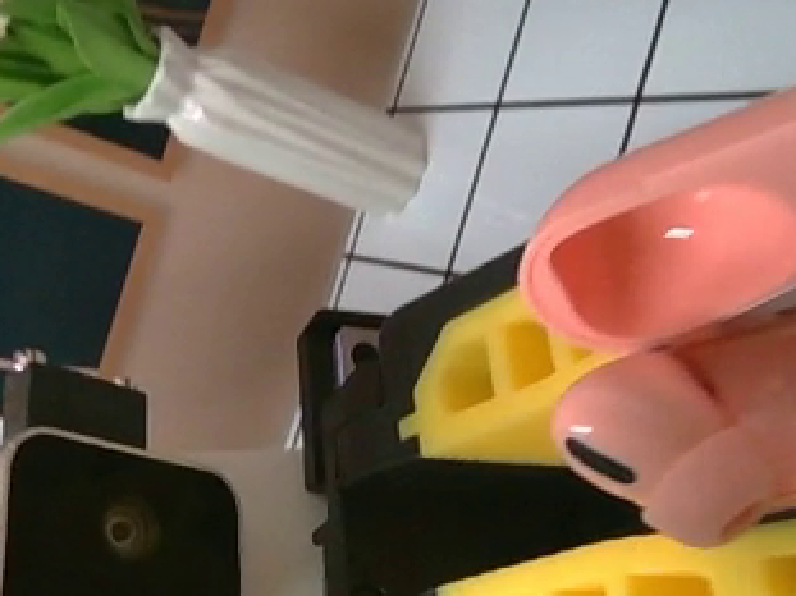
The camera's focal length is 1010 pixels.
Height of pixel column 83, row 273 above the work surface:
143 millimeters.
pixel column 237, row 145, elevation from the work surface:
125 millimeters.
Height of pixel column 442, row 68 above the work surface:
0 millimeters.
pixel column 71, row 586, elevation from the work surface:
320 millimeters.
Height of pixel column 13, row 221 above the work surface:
197 millimeters.
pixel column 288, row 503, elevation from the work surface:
276 millimeters.
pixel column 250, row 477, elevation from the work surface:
284 millimeters.
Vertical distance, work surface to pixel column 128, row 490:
312 millimeters.
